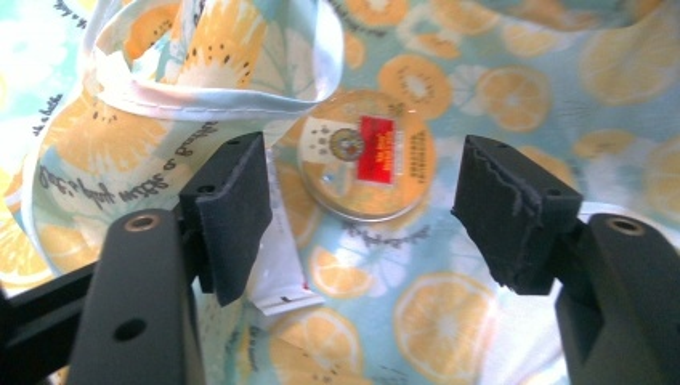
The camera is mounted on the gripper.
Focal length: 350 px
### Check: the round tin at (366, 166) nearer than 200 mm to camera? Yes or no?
yes

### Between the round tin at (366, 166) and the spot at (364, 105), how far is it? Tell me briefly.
36 mm

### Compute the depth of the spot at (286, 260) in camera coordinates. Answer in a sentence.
It's 170 mm away.

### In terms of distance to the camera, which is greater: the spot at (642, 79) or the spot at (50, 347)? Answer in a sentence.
The spot at (642, 79) is deeper.

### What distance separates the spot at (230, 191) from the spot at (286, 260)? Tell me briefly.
97 mm or so.

